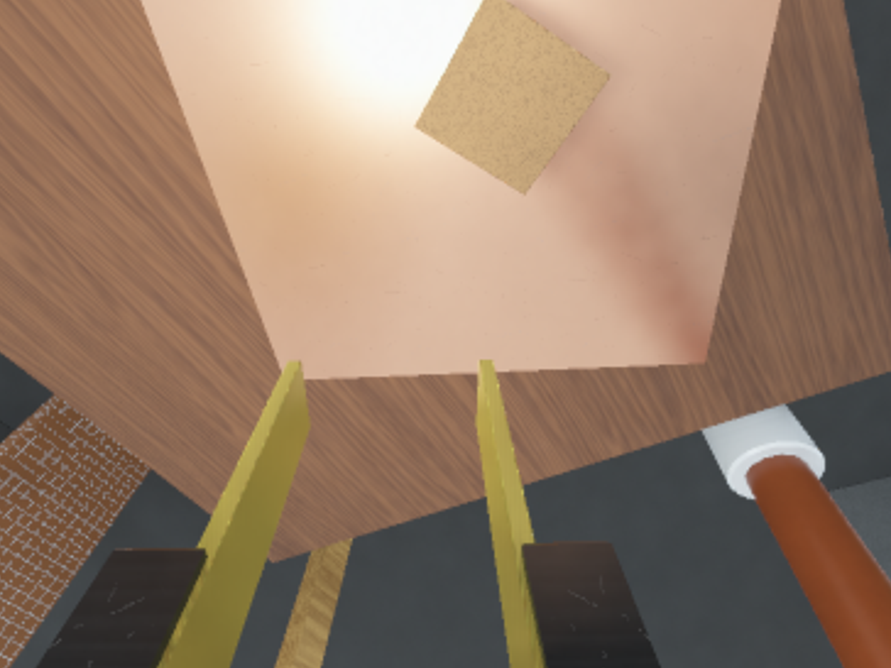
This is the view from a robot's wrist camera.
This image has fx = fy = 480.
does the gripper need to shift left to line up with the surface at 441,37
Nope
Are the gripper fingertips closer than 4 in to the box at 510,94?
Nope
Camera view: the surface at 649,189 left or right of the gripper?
right
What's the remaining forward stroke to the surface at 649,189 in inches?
10.2
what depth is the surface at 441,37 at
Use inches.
12.8
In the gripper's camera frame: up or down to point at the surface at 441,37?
up
